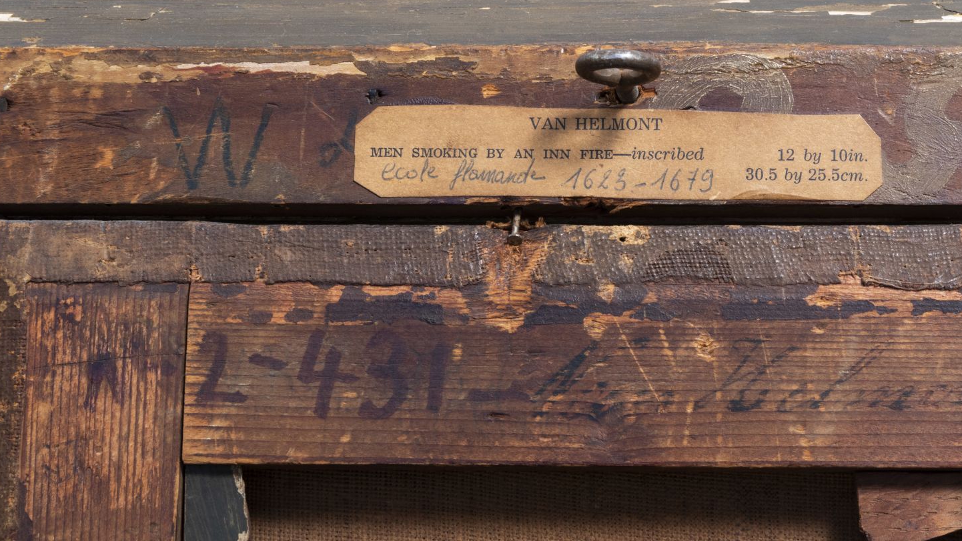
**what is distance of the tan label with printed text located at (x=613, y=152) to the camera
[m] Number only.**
0.28

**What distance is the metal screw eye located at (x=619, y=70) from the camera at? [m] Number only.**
0.26

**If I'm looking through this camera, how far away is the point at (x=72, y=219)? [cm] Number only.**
29

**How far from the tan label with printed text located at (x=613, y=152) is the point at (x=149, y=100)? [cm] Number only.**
10

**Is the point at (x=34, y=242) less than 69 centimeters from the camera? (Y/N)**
Y

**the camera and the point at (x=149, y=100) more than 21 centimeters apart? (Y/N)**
Y

